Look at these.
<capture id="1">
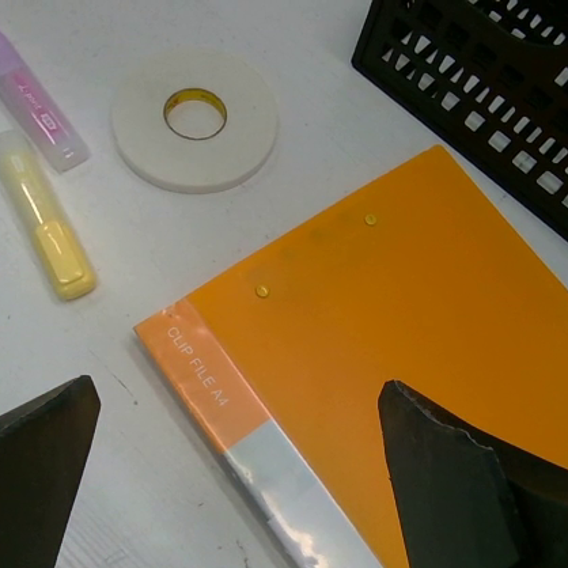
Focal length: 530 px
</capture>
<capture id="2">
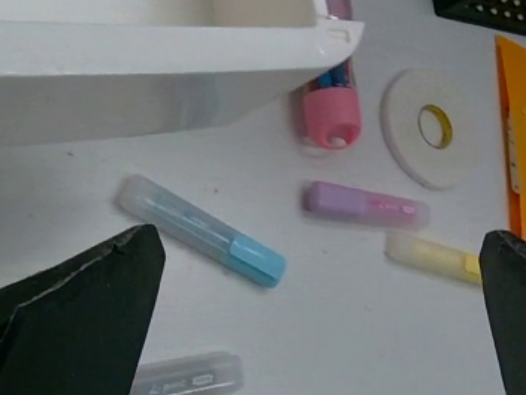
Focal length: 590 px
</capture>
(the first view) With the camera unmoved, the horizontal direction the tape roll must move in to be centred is right.
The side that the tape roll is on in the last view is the right.
